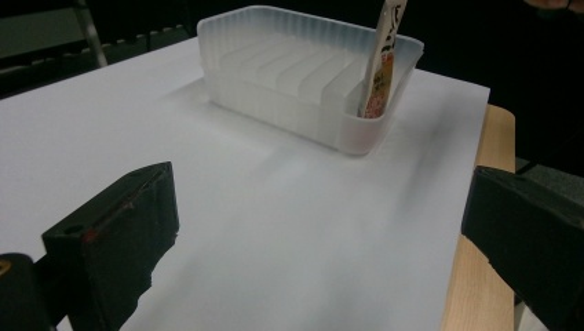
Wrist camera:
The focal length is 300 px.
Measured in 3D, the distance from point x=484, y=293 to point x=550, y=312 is 8 inches.
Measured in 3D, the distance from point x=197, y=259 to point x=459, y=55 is 36 inches.
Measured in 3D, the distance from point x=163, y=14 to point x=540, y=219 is 106 inches.
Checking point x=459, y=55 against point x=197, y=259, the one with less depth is point x=197, y=259.
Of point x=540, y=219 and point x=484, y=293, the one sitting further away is point x=484, y=293.
